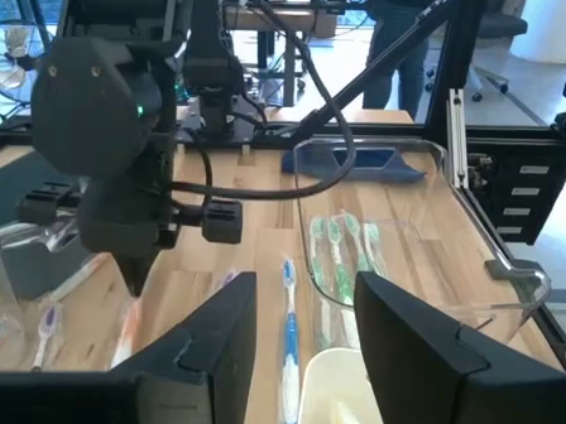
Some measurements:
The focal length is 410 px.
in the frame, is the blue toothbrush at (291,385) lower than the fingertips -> Yes
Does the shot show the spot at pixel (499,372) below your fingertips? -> Yes
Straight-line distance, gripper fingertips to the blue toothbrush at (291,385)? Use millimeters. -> Approximately 251 mm
